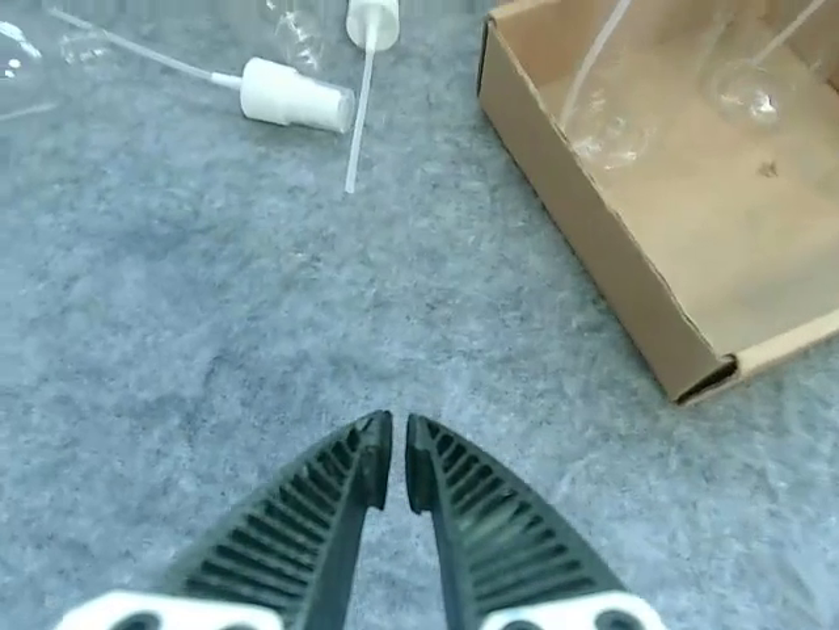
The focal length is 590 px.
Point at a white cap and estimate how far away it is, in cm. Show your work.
Location: (275, 95)
Edge pixels: (241, 85), (353, 113)
Span in pixels = sqrt((353 - 241)^2 + (113 - 85)^2) = 115 px
Physical span ≈ 4.4 cm
Distance = focal length * physical span / span in pixels = 590 * 4.4 / 115 = 22.6 cm
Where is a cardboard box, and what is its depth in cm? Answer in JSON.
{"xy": [709, 252], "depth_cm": 22.4}
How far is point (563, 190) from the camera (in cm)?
21.0
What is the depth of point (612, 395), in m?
0.20
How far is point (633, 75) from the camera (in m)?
0.26
